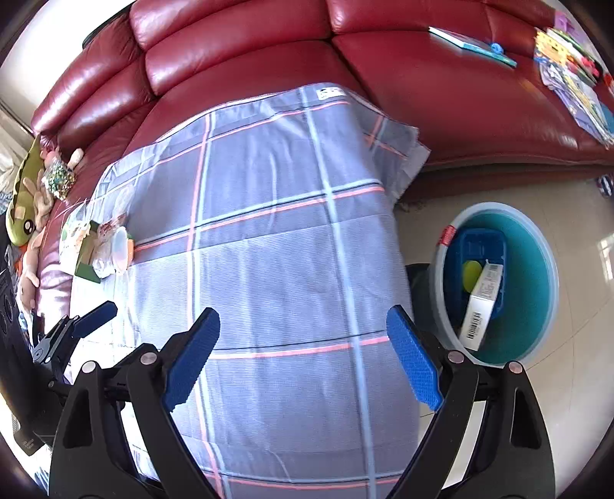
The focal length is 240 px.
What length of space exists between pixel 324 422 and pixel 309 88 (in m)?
0.451

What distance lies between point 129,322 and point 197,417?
0.162 meters

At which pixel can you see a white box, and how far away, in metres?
[481, 303], 0.205 metres

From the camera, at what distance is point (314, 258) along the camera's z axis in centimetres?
23.1

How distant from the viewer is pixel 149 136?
48.8cm

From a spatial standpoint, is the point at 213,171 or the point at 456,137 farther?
the point at 456,137

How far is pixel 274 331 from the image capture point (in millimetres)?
215

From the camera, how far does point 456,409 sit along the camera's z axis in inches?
1.82

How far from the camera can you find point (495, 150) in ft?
1.177

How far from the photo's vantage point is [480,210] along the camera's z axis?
0.845 ft

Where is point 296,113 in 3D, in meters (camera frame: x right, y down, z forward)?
(-0.010, -0.200, 0.311)

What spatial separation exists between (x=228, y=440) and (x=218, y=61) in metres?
0.973

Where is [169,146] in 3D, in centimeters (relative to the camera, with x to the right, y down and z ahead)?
(-24.9, -18.9, 35.9)

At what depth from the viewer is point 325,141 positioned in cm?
27.9

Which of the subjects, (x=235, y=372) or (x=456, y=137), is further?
(x=456, y=137)

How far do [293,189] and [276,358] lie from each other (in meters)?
0.181

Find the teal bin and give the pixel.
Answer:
[537, 284]

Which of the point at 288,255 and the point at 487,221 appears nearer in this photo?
the point at 288,255

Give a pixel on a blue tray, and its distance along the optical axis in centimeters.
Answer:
(481, 245), 31.7 centimeters

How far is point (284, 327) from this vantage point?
21.4 centimetres
